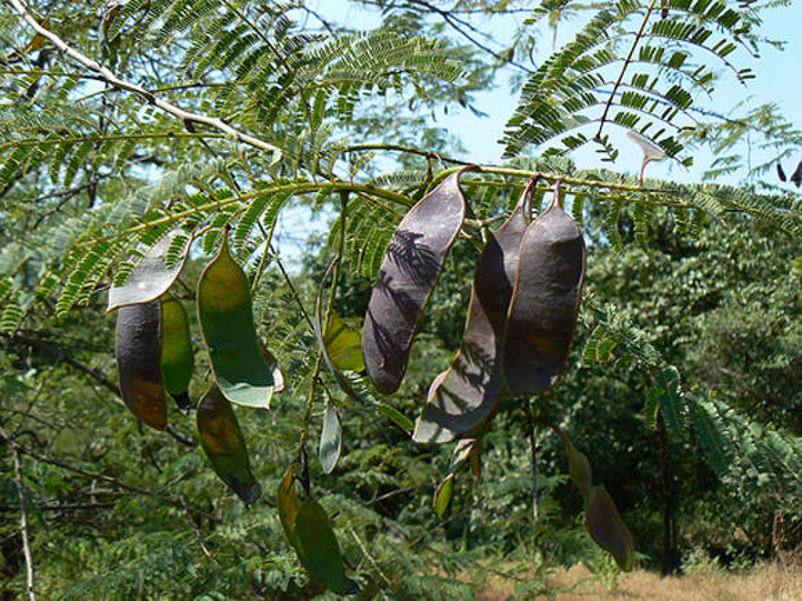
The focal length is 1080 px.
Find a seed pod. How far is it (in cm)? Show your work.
Position in the image: (479, 341)
Edges: (443, 441), (534, 178)
Apparent size = sqrt((534 - 443)**2 + (441 - 178)**2) = 278 px
True size ~ 11.0 cm
Depth = focal length * true size / apparent size = 1080 * 11.0 / 278 = 42.7 cm
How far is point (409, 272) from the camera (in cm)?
42.5
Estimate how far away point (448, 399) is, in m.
0.43
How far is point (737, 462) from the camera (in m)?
0.62
